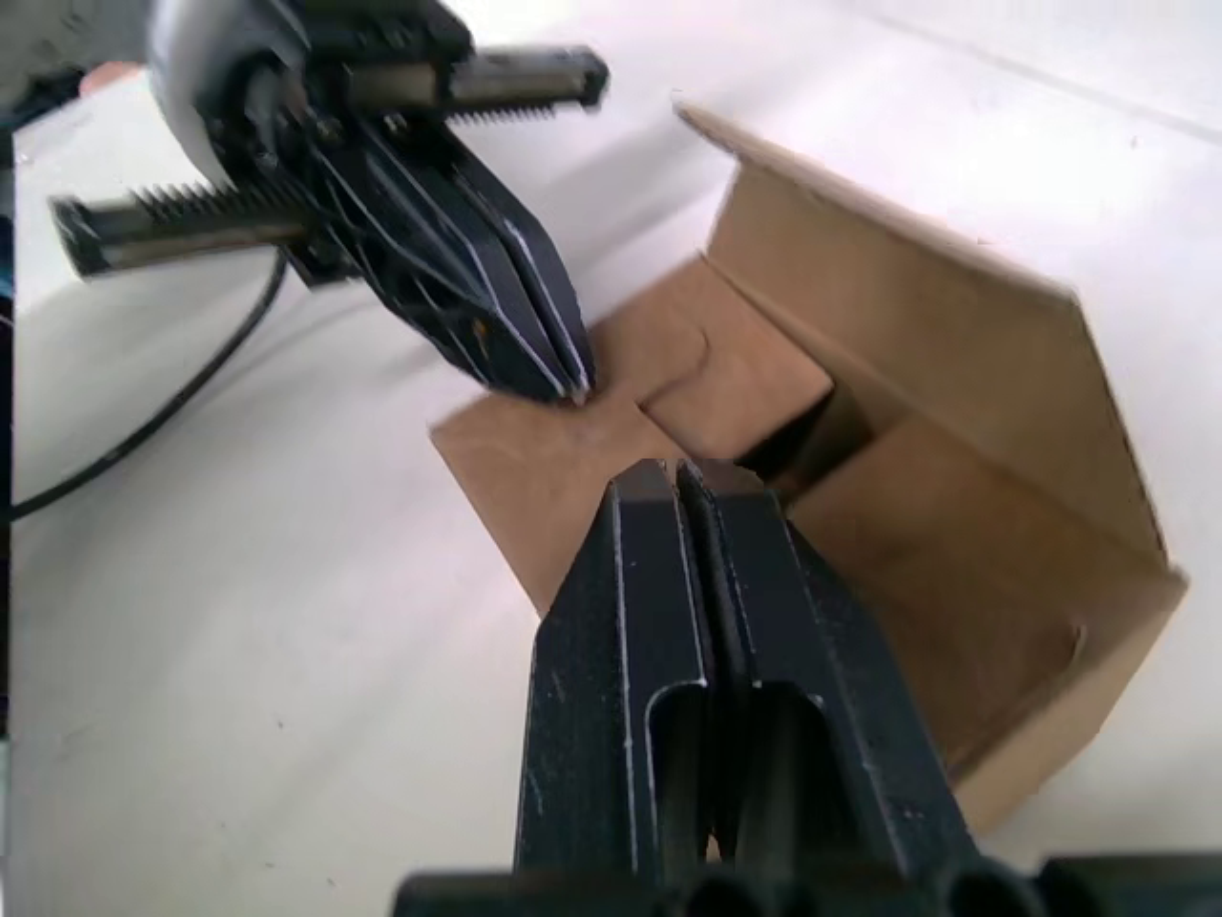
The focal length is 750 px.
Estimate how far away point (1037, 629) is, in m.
0.085
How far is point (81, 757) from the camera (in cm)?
18.4
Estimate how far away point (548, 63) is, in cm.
17.6
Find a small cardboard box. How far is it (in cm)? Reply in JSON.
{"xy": [909, 383], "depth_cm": 11.3}
